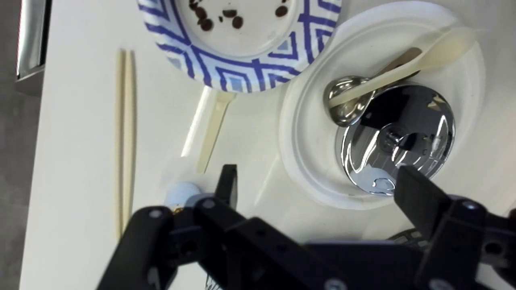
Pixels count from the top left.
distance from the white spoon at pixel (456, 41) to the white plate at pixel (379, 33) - 7.6 cm
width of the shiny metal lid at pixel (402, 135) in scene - 12.4 cm
